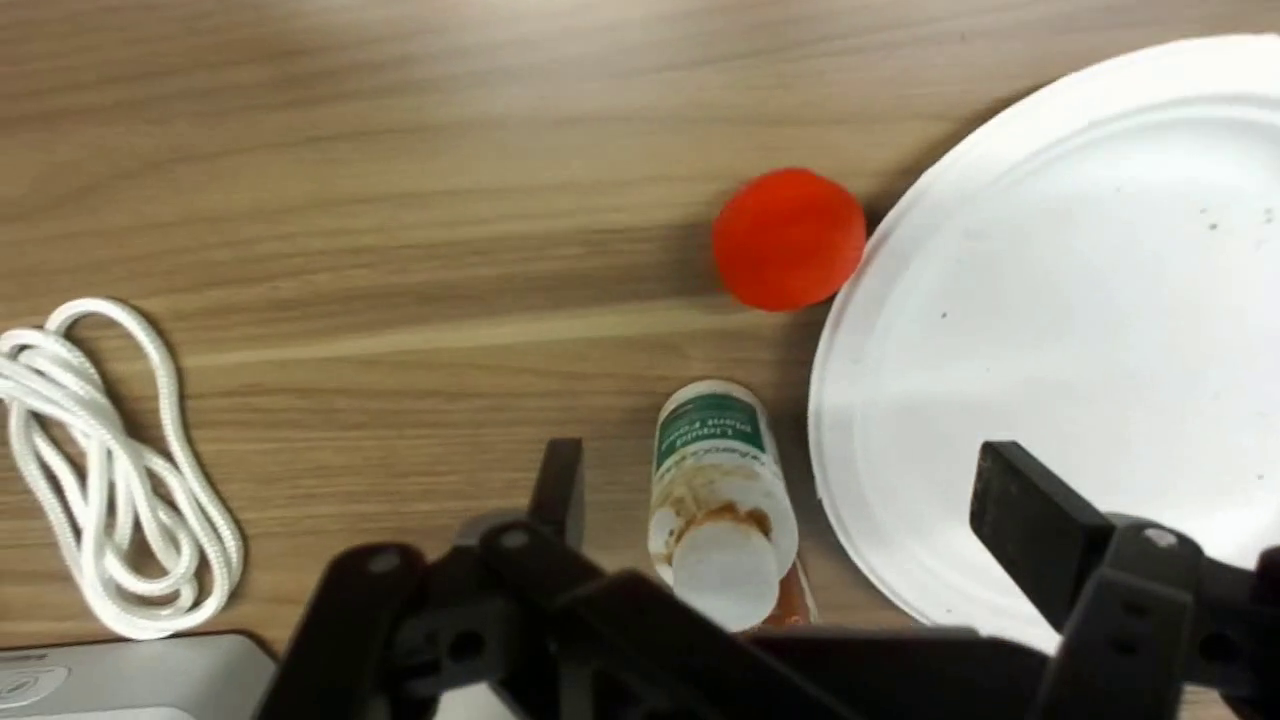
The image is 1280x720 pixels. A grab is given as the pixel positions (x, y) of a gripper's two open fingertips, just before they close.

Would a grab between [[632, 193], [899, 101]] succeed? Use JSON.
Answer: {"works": false, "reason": "slips"}

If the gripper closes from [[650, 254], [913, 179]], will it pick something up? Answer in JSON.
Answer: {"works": true}

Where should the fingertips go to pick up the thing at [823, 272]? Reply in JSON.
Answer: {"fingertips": [[698, 301], [869, 162]]}

